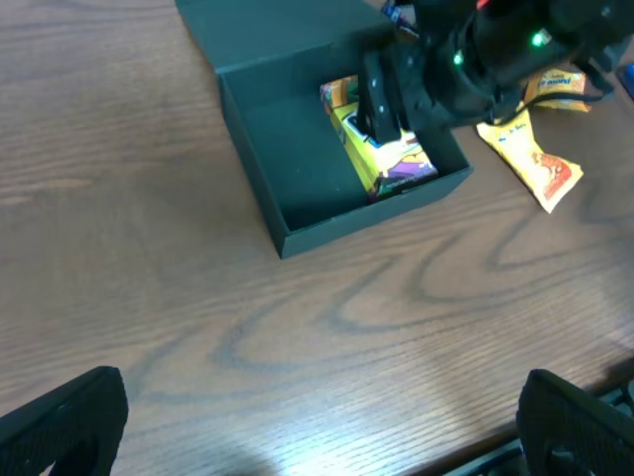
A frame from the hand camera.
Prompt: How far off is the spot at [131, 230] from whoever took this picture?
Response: 44.1 centimetres or so.

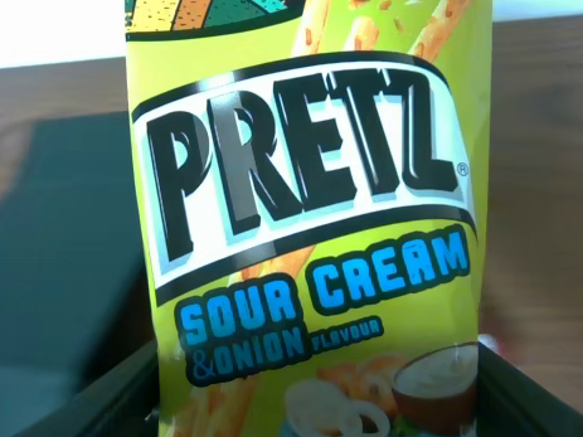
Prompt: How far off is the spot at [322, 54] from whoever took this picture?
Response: 7.4 centimetres or so.

